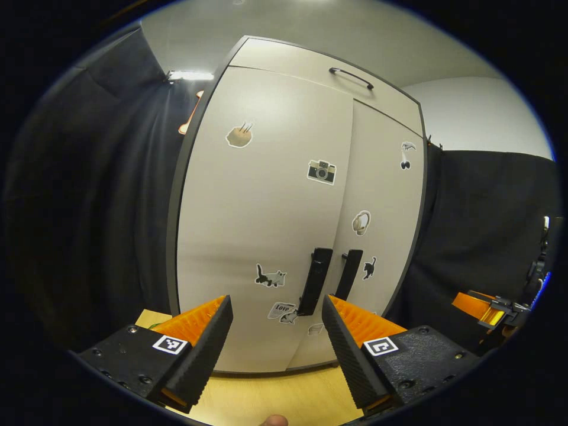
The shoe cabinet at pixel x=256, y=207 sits 31 centimetres from the camera.
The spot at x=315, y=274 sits 34 centimetres from the camera.
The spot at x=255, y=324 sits 34 centimetres from the camera.
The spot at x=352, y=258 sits 36 centimetres from the camera.
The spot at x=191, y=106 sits 81 centimetres from the camera.
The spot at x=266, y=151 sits 30 centimetres from the camera.
